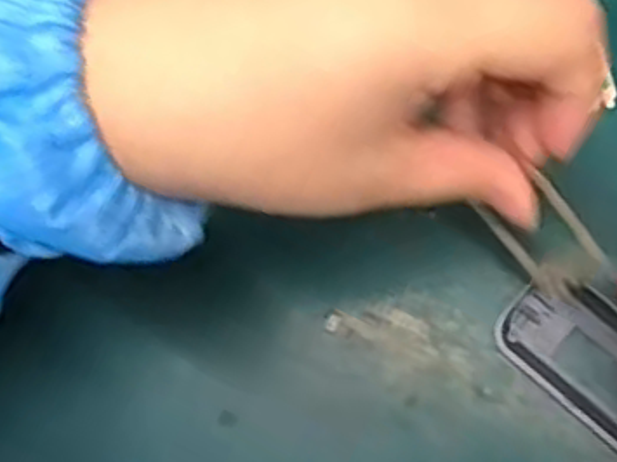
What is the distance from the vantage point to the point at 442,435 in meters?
0.367

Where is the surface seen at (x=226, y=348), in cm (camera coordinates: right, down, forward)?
(-2.9, 4.3, 38.2)

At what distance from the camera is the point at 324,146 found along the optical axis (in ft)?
0.843

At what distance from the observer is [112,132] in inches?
10.30

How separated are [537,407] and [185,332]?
0.130 metres

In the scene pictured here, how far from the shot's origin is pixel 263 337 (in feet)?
1.252

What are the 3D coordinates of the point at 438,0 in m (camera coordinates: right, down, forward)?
(0.031, -0.054, 0.243)

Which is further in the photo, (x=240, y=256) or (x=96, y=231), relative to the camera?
(x=240, y=256)

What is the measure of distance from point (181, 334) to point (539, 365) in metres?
0.129

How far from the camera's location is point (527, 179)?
0.296 metres

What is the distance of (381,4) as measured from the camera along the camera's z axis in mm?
243

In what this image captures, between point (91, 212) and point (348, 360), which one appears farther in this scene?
point (348, 360)

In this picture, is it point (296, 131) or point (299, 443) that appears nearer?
point (296, 131)

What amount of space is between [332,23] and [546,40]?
0.052m

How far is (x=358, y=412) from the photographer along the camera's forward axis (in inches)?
14.65

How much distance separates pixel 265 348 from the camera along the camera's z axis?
381 millimetres

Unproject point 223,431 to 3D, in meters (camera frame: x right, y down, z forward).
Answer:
(-0.030, 0.072, 0.376)

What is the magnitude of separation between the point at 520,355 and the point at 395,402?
48 millimetres

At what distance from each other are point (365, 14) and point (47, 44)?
0.252ft

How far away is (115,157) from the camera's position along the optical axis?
263 mm
